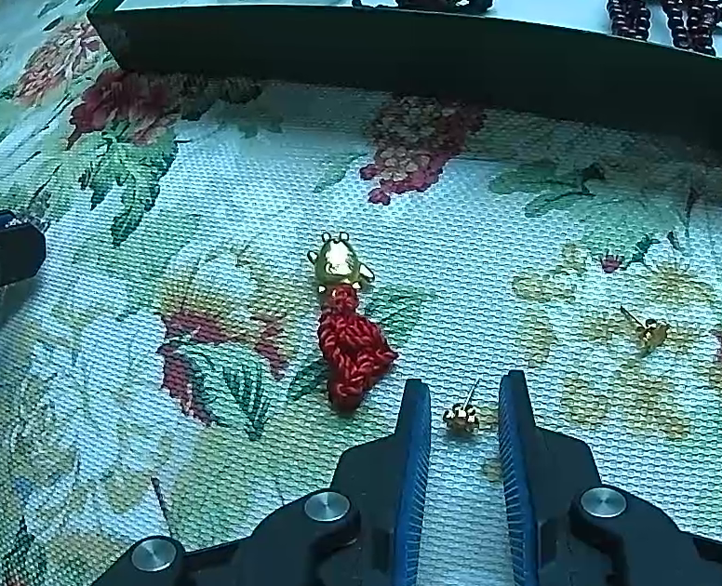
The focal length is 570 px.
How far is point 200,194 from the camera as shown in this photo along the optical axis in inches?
7.22

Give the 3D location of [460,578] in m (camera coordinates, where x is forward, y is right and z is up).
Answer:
(0.112, 0.019, -0.062)

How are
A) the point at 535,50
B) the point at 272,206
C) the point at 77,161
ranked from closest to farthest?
the point at 535,50
the point at 272,206
the point at 77,161

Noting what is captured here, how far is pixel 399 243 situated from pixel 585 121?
69 millimetres

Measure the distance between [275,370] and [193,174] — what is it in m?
0.082

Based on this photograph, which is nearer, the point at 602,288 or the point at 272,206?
the point at 602,288

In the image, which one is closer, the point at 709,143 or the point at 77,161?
the point at 709,143

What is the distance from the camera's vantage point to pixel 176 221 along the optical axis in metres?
0.180

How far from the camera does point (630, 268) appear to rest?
0.441 ft

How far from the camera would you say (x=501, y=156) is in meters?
0.161

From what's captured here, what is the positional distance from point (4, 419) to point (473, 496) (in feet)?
0.501

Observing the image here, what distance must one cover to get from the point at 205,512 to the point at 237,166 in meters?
0.109

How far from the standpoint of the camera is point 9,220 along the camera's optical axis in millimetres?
180

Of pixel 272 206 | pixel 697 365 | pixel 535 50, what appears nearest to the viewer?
pixel 697 365

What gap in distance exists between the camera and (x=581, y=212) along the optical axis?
14.5cm

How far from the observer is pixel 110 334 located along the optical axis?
16.6 cm

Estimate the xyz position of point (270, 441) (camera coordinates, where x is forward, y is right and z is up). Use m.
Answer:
(0.138, -0.023, -0.037)

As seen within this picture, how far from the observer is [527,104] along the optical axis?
6.39 inches

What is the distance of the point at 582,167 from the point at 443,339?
0.065 metres

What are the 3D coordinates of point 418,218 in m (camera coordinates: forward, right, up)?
(0.157, 0.016, 0.021)

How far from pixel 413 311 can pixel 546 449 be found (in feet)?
0.218

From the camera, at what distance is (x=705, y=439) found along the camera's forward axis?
110mm
